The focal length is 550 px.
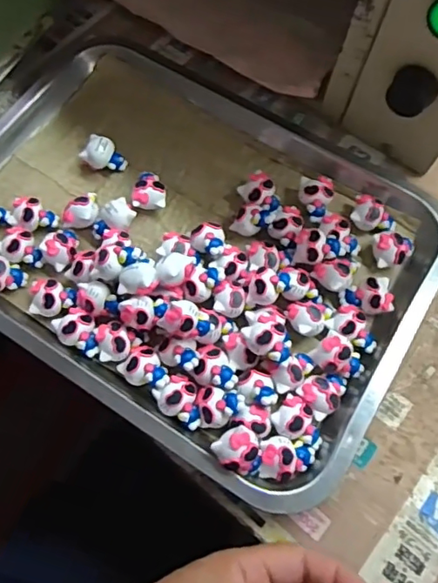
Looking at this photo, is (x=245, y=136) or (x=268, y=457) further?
(x=245, y=136)

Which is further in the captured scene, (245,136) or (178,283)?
(245,136)

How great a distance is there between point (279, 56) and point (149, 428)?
332 mm

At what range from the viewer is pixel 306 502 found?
1.102 ft

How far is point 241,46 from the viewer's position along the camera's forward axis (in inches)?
18.75

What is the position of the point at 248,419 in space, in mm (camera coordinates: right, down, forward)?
(18, 79, 347)

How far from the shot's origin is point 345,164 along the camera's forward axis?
1.453 feet

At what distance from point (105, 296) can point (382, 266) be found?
0.199 m

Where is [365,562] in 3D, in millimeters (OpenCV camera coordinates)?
(87, 163, 344)

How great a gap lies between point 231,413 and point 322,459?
0.209ft

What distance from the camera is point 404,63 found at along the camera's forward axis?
1.237 feet

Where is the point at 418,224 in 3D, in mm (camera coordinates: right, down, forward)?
(150, -51, 422)

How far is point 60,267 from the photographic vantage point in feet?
1.267

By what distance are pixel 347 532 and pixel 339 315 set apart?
0.136m

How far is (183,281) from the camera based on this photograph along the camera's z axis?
0.375 m

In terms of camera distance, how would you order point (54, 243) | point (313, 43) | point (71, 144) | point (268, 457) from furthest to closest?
1. point (313, 43)
2. point (71, 144)
3. point (54, 243)
4. point (268, 457)

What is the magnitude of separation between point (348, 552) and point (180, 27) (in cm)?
43.4

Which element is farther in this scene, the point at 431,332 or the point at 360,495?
the point at 431,332

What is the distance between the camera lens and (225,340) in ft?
1.222

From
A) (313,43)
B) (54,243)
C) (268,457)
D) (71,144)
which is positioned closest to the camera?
(268,457)

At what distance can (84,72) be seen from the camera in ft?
1.476

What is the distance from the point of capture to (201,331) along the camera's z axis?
0.353 meters

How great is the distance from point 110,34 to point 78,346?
0.299 m
